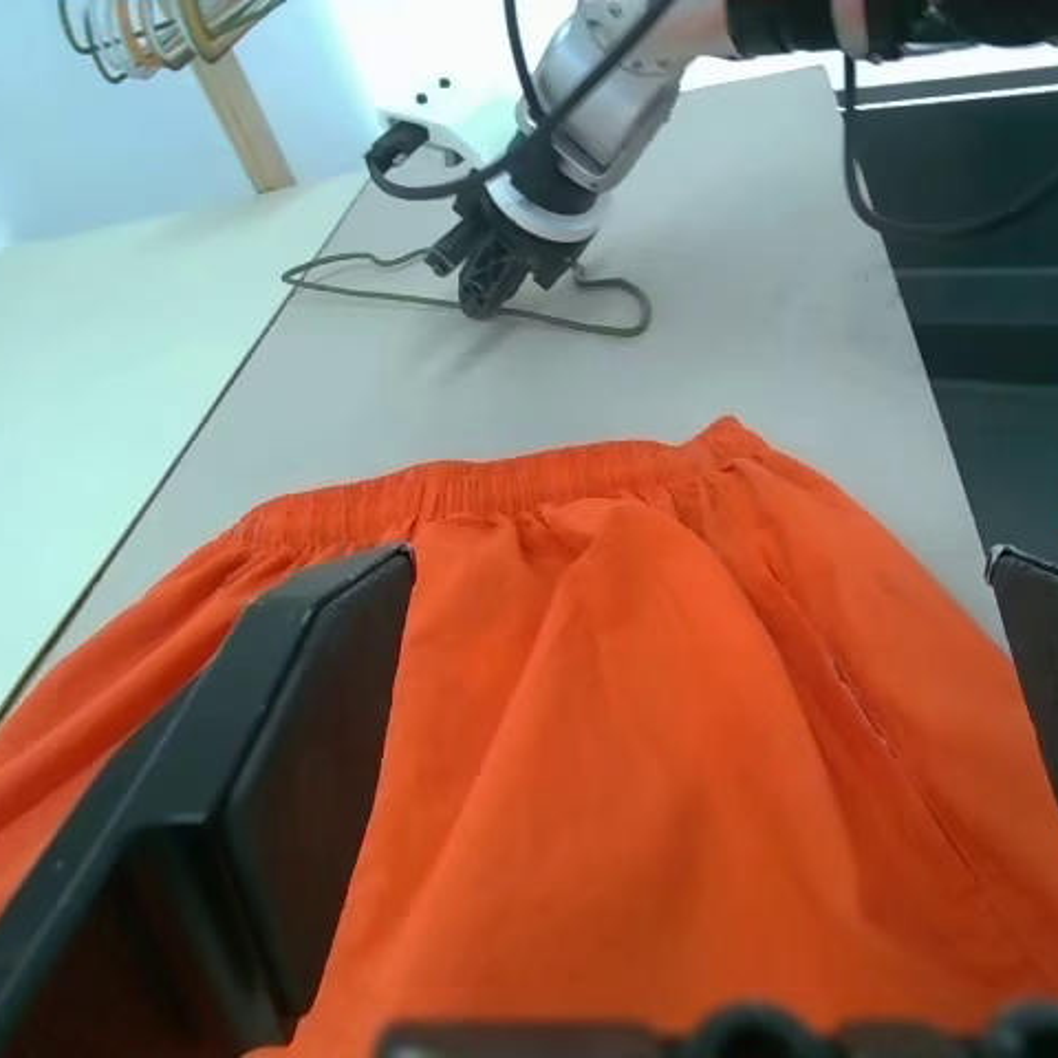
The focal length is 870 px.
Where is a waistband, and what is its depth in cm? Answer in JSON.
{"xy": [340, 516], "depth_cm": 37.2}
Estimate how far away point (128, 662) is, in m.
0.327
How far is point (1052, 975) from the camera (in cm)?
18.1
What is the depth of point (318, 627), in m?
0.076
